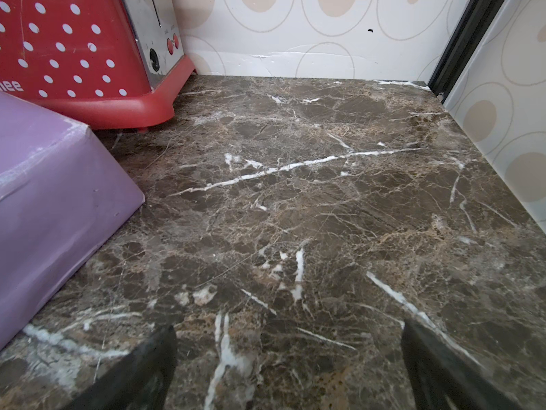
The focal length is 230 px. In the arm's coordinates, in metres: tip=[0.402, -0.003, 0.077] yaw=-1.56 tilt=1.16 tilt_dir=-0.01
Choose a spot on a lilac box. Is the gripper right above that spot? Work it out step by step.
Lilac box: at (49, 195)
Spot straight below the gripper: (284, 360)
Offset right in the picture ≈ -0.142 m
Offset up in the picture ≈ 0.067 m
Picture right, in the arm's axes = (cos(yaw), sin(yaw)) = (cos(-1.56), sin(-1.56)) = (0.011, -1.000)
Picture up, in the arm's axes = (-sin(yaw), cos(yaw)) = (1.000, 0.011)
Move = offset right × picture right + offset up × picture up = -0.142 × (0.011, -1.000) + 0.067 × (1.000, 0.011) = (0.065, 0.143) m
Goal = tip + move = (0.402, -0.003) + (0.065, 0.143) = (0.467, 0.140) m
Distance to move = √(0.065² + 0.143²) = 0.157 m
Lined up (within 0.02 m)? 0.157 ≥ 0.02, so no
